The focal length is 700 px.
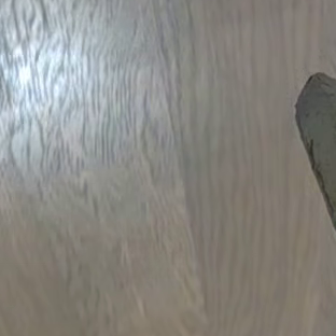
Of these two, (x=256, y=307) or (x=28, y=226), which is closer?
(x=28, y=226)

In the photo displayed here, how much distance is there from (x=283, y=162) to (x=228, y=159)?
0.055 m

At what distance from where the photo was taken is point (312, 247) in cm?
76.1

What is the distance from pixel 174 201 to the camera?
25.72 inches

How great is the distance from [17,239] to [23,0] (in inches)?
9.09

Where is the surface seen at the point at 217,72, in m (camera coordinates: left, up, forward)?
(-0.036, 0.076, 0.584)

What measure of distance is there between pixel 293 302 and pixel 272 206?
0.157 m

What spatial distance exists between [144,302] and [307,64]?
11.27 inches

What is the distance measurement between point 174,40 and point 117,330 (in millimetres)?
331

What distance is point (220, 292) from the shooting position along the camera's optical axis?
758mm

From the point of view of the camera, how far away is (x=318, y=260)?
0.779 meters

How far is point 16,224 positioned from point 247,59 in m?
0.236

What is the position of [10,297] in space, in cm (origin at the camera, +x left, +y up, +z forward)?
(15.0, -12.5, 66.0)

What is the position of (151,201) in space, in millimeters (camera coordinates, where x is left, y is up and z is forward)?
(17, -31, 643)

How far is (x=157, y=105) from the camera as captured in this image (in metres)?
0.583

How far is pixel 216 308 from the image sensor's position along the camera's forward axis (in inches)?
30.42

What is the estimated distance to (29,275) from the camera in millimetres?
652

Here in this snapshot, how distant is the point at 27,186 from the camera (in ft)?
1.920

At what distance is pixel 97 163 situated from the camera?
596mm
